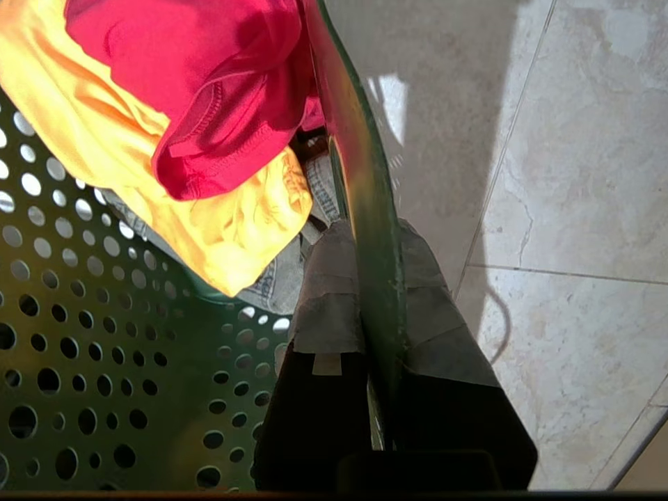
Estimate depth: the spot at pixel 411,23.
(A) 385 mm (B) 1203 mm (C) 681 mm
(A) 385 mm
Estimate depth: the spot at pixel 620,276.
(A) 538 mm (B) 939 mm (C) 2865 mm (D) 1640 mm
(A) 538 mm
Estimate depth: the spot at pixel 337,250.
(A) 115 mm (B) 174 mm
(A) 115 mm
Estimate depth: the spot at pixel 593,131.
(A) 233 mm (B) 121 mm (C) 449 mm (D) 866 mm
(C) 449 mm
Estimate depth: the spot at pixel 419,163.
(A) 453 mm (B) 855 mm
(A) 453 mm
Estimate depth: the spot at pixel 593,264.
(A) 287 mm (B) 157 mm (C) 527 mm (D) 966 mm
(C) 527 mm
